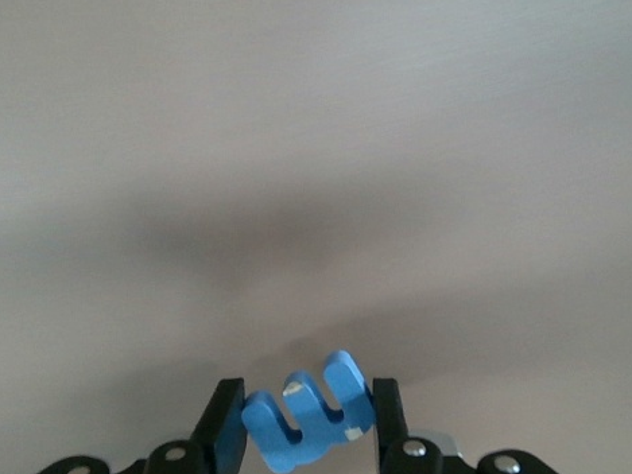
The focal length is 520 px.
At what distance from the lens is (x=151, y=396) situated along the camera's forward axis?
0.20 metres

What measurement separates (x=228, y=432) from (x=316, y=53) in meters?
0.12

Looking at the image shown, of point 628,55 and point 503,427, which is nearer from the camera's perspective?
point 628,55

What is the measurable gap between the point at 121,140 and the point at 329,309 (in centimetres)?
9.3

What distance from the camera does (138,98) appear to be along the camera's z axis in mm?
177

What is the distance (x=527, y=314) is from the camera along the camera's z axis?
0.607ft

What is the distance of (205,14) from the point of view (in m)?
0.17

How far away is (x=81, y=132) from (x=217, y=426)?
111 millimetres

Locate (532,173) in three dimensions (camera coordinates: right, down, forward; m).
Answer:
(0.075, -0.022, 0.175)

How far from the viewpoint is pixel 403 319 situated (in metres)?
0.19

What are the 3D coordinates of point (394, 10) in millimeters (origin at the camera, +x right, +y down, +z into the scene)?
(26, -75, 167)

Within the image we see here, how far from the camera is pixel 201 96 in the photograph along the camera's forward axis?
176 millimetres

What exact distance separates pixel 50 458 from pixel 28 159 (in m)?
0.11

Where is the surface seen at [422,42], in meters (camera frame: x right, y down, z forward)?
(0.035, -0.065, 0.169)

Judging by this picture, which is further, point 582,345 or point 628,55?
point 582,345

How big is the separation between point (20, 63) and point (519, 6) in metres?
0.17

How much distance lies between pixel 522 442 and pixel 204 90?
17.2 cm

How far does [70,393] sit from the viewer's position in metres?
0.20

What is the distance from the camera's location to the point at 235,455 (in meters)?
0.14

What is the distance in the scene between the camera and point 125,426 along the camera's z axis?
0.20 metres
